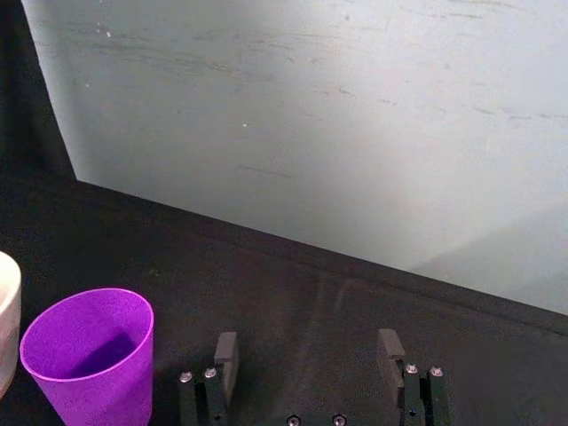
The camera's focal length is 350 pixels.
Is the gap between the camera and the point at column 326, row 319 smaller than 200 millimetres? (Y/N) N.
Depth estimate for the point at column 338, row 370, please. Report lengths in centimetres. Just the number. 28.5
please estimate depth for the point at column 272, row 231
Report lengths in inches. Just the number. 31.5
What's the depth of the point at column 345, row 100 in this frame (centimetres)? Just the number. 62.1
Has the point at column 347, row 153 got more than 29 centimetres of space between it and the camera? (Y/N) Y.
